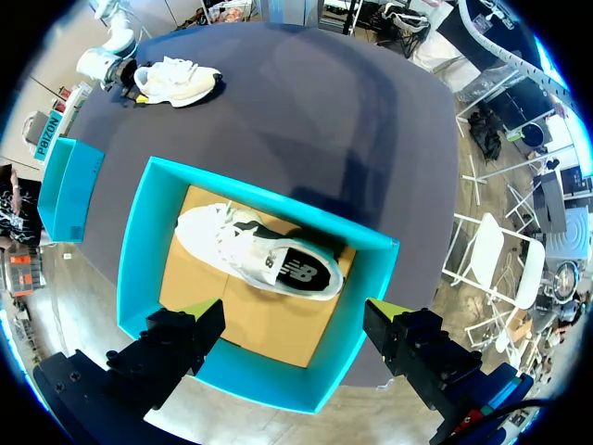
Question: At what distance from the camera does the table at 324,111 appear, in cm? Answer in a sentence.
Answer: The table at 324,111 has a depth from the camera of 37.6 centimetres.

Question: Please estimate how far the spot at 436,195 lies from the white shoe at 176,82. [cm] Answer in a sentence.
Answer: The white shoe at 176,82 lies at a distance from the spot at 436,195 of about 66.9 centimetres.

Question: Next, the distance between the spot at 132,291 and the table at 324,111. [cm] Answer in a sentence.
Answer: The 3D distance between the spot at 132,291 and the table at 324,111 comes to 52.9 centimetres.

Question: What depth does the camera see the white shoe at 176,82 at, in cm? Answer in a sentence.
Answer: Relative to the camera, the white shoe at 176,82 sits at a depth of 29.8 centimetres.

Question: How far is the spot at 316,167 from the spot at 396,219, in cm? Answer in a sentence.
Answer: The estimated distance from the spot at 396,219 to the spot at 316,167 is 19.4 centimetres.

